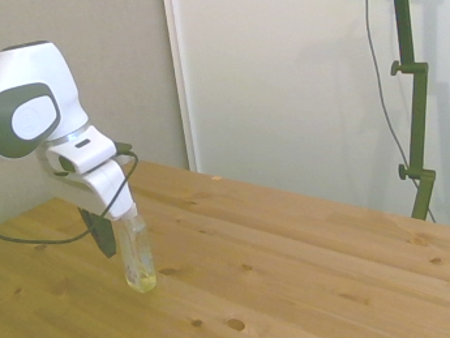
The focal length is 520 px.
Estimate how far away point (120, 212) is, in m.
0.702
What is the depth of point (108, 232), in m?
0.791
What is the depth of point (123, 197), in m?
0.704
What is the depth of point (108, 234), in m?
0.792
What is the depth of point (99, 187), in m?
0.684
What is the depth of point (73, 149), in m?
0.699
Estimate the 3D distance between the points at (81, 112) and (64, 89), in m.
0.047
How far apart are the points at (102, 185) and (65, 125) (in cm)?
9.7
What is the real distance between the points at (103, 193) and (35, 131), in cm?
12.3
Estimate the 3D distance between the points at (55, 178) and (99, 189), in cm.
14.9
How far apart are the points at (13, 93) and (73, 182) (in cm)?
18.7
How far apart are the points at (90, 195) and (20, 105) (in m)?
0.173
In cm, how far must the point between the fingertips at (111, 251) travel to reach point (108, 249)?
1.5
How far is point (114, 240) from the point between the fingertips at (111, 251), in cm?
2.3
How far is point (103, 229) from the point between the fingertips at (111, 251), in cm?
5.3
